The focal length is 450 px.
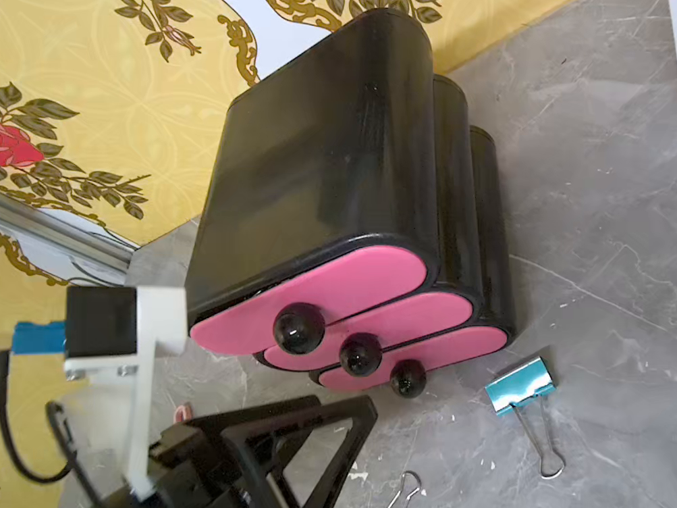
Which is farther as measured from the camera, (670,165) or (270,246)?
(670,165)

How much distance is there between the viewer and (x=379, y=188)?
262 millimetres

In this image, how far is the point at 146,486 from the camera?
0.768ft

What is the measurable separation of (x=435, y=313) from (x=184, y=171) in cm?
59.9

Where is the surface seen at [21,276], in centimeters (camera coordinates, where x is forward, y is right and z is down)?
(88.4, -47.2, 4.0)

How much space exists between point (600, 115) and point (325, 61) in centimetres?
25.3

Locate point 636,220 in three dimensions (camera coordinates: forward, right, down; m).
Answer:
(0.325, 0.241, -0.028)

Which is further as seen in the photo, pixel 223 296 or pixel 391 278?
pixel 223 296

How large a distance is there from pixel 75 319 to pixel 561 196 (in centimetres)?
35.4

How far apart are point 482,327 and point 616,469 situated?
0.427 ft

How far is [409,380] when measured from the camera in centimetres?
36.5

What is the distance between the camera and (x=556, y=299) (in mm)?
346

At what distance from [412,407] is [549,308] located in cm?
14.9

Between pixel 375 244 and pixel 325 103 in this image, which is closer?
pixel 375 244

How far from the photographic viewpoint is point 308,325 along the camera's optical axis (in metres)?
0.29

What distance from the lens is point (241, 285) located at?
30.3cm

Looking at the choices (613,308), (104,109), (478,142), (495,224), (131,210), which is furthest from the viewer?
(131,210)

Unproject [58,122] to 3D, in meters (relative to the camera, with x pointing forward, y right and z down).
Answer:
(0.758, -0.354, -0.159)

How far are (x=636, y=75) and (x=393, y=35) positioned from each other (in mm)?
244

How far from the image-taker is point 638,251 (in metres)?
0.31

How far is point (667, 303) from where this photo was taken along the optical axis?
0.28 metres

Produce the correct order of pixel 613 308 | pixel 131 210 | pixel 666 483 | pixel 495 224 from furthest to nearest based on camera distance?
pixel 131 210 → pixel 495 224 → pixel 613 308 → pixel 666 483

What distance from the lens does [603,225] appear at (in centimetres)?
34.5
